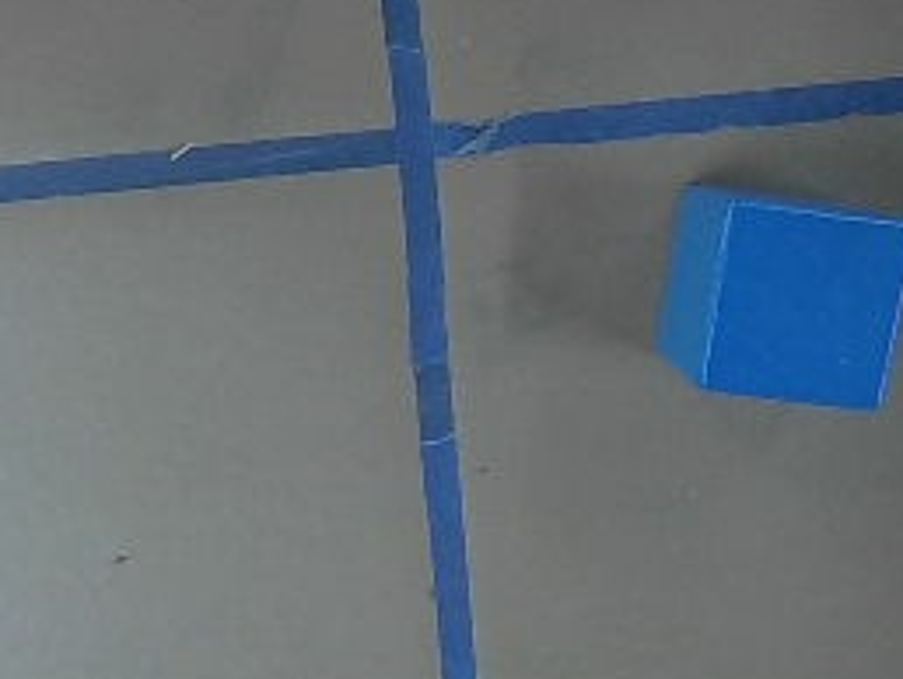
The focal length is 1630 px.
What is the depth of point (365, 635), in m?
0.473
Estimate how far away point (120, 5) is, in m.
0.435
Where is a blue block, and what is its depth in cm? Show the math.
Position in the image: (789, 295)
Edges: (670, 282), (902, 318)
Apparent span = √((902 − 670)² + (318 − 282)²) = 235 px
Actual span ≈ 6.1 cm
Distance = focal length × actual span ÷ apparent span = 1630 × 6.1 ÷ 235 = 42.3 cm
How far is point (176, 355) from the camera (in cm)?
45.4
